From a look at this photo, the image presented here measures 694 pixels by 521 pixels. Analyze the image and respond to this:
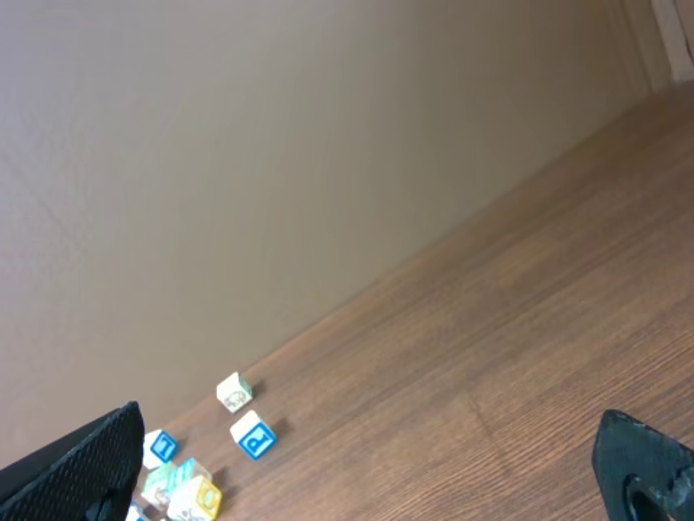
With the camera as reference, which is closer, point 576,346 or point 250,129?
point 576,346

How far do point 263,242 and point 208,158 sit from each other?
0.401 ft

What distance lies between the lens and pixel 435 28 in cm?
56.5

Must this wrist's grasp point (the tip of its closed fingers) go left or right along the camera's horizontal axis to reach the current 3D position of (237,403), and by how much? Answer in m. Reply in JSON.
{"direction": "left", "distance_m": 0.133}

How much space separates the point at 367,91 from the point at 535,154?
0.245 m

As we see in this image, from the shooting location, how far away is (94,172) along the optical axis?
559 mm

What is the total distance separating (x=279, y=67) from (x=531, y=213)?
13.53 inches

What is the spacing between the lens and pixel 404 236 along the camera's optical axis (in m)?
0.635

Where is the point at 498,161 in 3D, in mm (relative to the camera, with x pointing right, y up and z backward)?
(204, 134, -622)

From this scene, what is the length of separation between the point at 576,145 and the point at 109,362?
69.3cm

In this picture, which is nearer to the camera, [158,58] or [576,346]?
[576,346]

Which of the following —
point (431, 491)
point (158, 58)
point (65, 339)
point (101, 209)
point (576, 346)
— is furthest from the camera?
point (65, 339)

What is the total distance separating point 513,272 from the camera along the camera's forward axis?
1.527ft

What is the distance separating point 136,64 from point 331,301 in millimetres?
369

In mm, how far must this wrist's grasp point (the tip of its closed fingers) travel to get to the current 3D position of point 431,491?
253

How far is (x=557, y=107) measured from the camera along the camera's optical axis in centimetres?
61.2

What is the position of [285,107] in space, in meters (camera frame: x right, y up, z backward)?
(-0.073, 0.184, -0.567)

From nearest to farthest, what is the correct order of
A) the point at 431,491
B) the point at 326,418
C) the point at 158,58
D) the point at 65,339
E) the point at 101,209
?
the point at 431,491
the point at 326,418
the point at 158,58
the point at 101,209
the point at 65,339

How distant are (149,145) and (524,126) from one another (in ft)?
1.550

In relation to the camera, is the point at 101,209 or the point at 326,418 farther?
the point at 101,209

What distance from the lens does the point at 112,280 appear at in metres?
0.597

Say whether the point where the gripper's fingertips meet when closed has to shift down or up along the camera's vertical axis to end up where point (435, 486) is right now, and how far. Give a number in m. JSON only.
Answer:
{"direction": "down", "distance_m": 0.117}

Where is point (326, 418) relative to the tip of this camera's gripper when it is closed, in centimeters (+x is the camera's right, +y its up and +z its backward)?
(-2.4, -11.6, -35.3)

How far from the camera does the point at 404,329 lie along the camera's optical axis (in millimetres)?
499

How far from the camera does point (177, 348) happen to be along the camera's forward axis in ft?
2.086

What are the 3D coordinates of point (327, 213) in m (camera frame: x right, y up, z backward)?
(-0.025, 0.061, -0.611)

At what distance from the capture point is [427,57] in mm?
574
